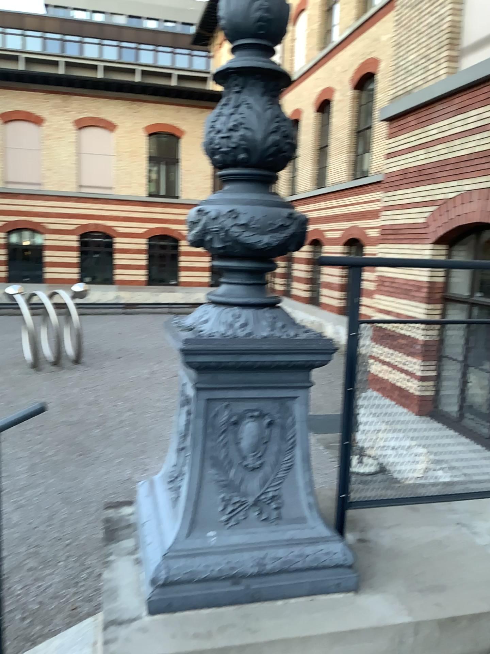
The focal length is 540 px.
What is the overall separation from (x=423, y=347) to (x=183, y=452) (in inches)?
36.3

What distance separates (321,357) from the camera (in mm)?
1613

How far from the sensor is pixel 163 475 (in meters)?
1.71

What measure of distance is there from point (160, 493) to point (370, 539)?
79 centimetres

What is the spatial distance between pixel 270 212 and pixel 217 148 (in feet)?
0.85

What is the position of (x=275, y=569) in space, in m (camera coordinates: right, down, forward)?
(0.09, 0.73, 1.58)

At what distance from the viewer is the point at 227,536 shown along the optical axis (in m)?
1.59

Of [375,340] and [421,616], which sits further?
[375,340]

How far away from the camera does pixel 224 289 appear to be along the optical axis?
1699mm

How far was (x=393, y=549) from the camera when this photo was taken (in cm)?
188

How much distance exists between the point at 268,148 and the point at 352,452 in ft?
3.55

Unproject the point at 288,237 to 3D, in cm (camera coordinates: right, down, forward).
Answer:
(13, -25, 162)

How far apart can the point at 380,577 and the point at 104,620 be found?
0.85m

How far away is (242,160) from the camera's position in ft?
5.18

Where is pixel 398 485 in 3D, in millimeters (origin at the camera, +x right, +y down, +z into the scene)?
(567, 609, 1993)

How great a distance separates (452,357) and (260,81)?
1.16 m

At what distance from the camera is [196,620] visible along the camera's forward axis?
1.48 m

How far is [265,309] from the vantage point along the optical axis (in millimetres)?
1688

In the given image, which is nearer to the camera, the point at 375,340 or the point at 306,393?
the point at 306,393

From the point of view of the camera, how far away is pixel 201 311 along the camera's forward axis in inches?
64.6

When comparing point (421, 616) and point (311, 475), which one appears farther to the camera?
point (311, 475)
